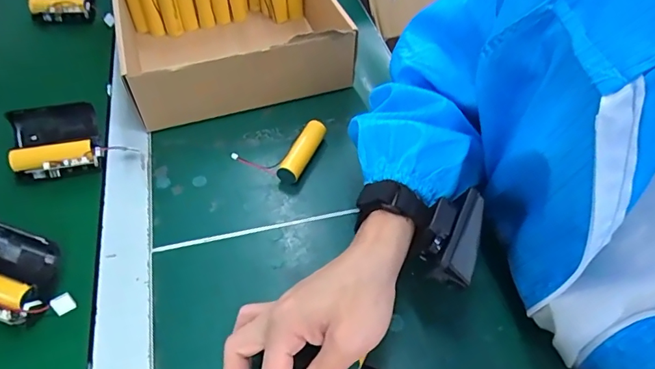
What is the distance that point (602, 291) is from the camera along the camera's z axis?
0.257 metres

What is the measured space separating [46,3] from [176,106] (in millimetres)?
310

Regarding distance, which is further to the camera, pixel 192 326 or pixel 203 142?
pixel 203 142

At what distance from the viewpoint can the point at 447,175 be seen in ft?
1.109

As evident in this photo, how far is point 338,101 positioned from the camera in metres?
0.522

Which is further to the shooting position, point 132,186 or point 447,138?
point 132,186

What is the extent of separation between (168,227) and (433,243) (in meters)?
0.235

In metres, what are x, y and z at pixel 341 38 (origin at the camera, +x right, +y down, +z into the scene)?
(0.014, -0.150, 0.471)

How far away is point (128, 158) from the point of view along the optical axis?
0.460 m

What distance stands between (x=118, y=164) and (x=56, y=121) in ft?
0.239

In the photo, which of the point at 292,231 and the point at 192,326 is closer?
the point at 192,326

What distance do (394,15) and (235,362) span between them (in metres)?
0.514

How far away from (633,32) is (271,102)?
36.6 centimetres

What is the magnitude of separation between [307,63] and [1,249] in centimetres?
32.2

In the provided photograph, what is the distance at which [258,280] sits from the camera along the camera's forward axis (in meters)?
0.375

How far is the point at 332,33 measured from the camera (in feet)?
1.523

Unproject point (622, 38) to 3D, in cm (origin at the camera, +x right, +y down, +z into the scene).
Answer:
(13.2, -6.5, 20.5)

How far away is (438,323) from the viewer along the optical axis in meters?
0.359

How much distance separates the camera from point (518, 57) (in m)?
0.287

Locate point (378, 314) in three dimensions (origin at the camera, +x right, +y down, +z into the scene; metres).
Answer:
(0.031, 0.079, 0.279)

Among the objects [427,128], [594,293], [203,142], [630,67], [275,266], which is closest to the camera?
[630,67]

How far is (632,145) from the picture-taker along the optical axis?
20.4 centimetres

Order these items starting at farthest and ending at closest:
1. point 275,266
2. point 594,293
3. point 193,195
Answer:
point 193,195 > point 275,266 > point 594,293
